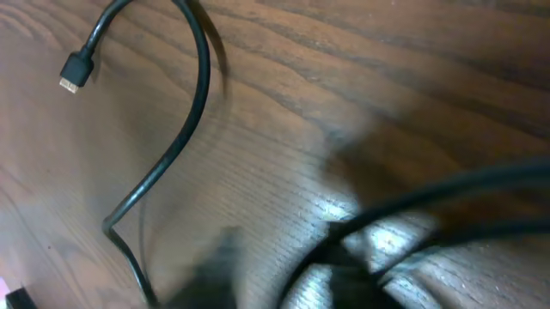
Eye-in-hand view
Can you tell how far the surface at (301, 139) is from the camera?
122 mm.
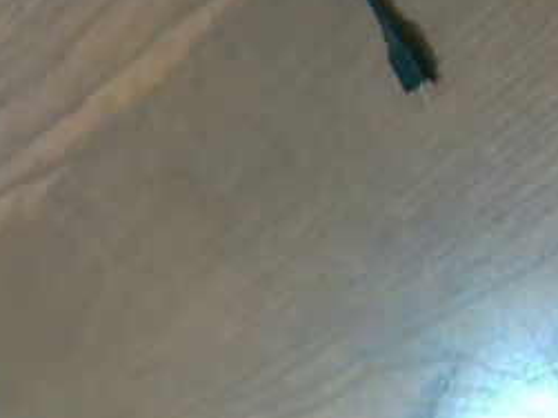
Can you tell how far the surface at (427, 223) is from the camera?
307 mm.
